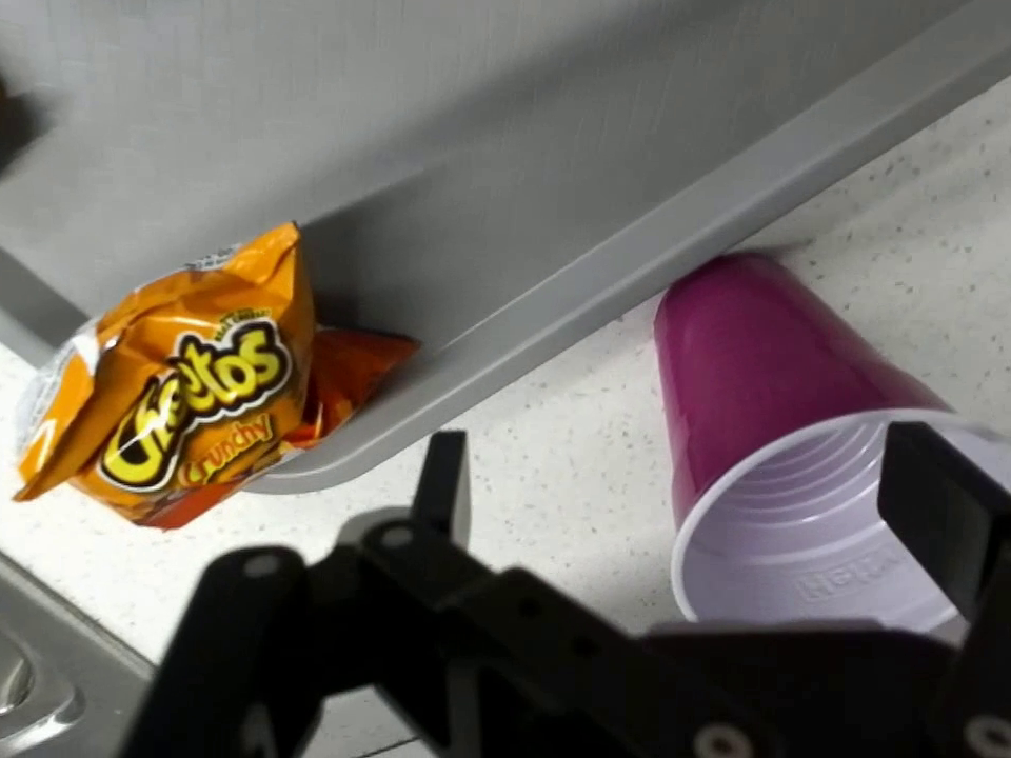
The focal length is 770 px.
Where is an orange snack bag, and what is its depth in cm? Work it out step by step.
Position in the image: (207, 390)
Edges: (13, 498), (314, 311)
Apparent span = sqrt((314 - 13)**2 + (498 - 311)**2) = 354 px
Actual span ~ 9.9 cm
Distance from the camera = focal length * actual span / apparent span = 770 * 9.9 / 354 = 21.5 cm
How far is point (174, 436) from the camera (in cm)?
21.4
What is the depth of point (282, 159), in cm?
24.0
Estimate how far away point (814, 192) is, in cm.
25.3
